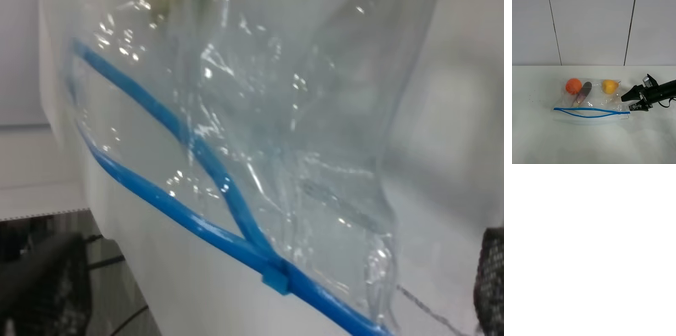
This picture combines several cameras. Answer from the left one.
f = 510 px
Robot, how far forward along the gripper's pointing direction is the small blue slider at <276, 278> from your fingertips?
0.046m.
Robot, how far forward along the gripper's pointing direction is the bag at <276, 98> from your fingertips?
0.128m.
